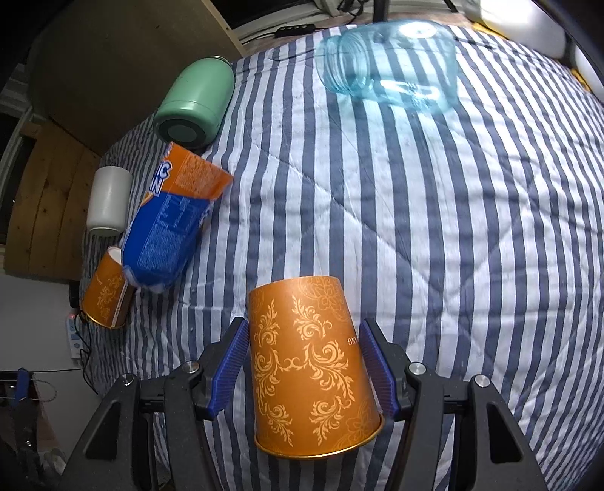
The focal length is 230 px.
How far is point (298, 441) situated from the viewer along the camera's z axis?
0.254ft

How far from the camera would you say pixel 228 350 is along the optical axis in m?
0.090

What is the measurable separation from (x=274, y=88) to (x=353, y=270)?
20.8 cm

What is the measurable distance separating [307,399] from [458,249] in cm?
12.0

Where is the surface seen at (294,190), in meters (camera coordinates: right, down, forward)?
(-0.007, -0.054, 0.170)

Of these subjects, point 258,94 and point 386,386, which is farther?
point 258,94

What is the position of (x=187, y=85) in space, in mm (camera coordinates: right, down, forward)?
(-120, -184, 168)

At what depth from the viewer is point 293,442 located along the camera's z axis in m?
0.078

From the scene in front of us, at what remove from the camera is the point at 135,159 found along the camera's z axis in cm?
30.9

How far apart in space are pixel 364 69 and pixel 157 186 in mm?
213

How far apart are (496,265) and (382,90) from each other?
0.162 metres

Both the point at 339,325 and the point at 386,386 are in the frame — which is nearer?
the point at 386,386

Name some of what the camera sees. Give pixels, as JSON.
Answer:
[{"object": "clear blue glass jar", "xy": [393, 62]}]

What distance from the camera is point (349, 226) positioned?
151mm

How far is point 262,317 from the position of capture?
0.110 meters

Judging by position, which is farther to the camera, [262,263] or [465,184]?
[262,263]

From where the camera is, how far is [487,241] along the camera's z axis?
4.47 inches

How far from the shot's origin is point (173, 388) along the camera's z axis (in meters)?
0.060
